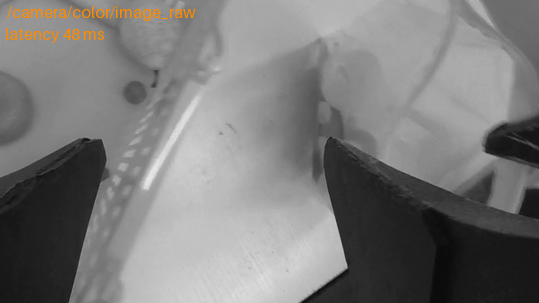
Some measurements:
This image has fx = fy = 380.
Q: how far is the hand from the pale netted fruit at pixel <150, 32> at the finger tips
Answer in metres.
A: approximately 0.291 meters
